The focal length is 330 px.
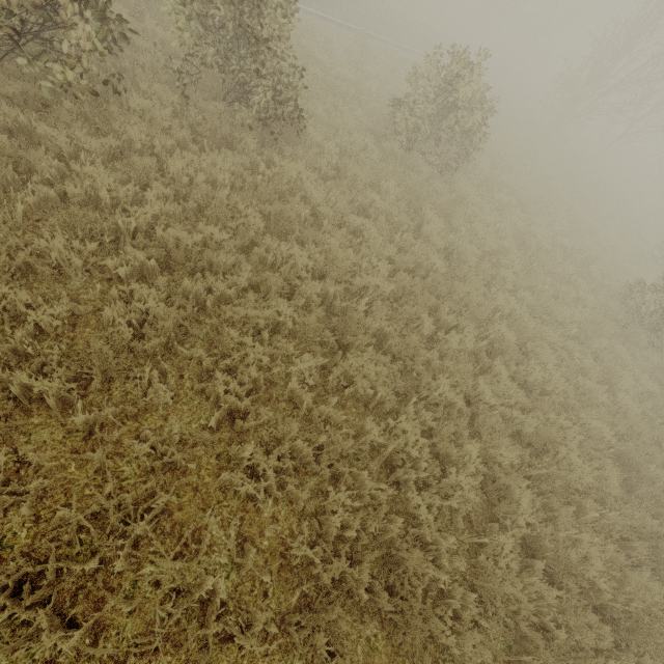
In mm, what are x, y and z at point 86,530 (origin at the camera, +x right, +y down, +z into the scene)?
(-2214, 1793, 2996)

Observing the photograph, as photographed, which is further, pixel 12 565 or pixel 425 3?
pixel 425 3

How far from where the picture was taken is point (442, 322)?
21.5 feet

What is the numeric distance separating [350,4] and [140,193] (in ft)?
64.7

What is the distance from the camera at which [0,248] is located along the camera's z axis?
3723 mm

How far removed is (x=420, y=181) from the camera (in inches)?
344

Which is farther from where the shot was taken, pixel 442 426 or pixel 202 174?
pixel 202 174

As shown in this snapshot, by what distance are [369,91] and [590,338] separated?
10.6m

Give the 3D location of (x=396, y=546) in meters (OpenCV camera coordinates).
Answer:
(0.77, 2.53, 3.92)

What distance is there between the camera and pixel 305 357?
14.9ft

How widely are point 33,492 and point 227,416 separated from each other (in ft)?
5.90

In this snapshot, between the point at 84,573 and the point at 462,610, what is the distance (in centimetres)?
398

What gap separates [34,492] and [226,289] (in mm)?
2867

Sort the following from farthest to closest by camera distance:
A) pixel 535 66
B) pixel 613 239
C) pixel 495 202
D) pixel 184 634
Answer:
pixel 535 66
pixel 613 239
pixel 495 202
pixel 184 634

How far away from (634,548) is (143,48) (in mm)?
13141

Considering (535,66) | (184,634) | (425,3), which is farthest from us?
(535,66)

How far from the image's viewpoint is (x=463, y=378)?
578 centimetres

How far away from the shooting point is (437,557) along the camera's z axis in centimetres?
416

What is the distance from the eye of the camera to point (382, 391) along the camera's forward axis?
4902 mm

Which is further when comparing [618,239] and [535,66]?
[535,66]

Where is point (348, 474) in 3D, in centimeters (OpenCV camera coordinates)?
(19, 173, 402)

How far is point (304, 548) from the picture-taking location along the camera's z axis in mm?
3217

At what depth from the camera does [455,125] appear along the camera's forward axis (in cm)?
1005
